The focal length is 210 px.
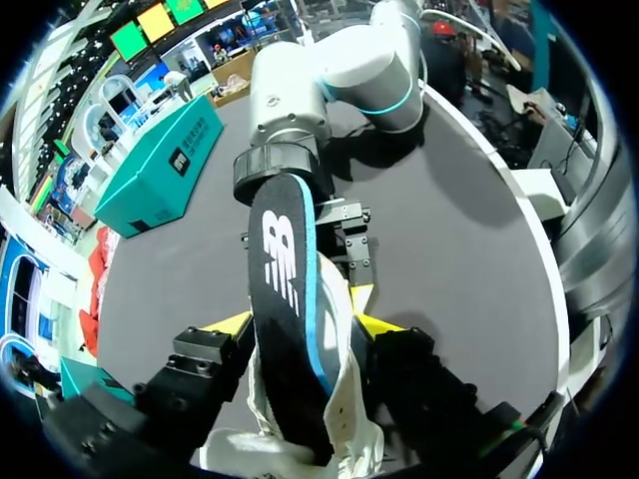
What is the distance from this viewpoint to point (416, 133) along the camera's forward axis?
328 millimetres

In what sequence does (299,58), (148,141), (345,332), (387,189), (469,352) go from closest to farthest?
(345,332) < (469,352) < (299,58) < (387,189) < (148,141)

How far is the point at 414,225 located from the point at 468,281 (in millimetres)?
101

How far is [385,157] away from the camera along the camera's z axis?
31.5cm

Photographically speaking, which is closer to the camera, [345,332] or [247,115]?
[345,332]

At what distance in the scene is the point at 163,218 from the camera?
15.17 inches

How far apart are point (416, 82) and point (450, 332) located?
1.083 ft

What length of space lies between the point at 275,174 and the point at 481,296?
0.249m

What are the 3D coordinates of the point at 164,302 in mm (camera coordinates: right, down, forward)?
(-258, 116, 295)

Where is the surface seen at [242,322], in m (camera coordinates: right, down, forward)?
(-0.038, 0.047, 0.106)

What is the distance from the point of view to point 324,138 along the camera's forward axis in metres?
0.216

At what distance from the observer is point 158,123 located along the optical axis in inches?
19.58

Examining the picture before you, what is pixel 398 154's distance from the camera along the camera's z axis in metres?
0.312

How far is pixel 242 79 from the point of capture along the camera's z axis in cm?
206.5

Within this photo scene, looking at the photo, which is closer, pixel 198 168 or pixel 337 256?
pixel 337 256

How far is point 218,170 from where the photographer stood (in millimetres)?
437

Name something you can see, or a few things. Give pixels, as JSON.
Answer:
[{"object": "shoe", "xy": [347, 413]}, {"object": "insole", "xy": [285, 299]}]

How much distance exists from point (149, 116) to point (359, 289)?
6243mm
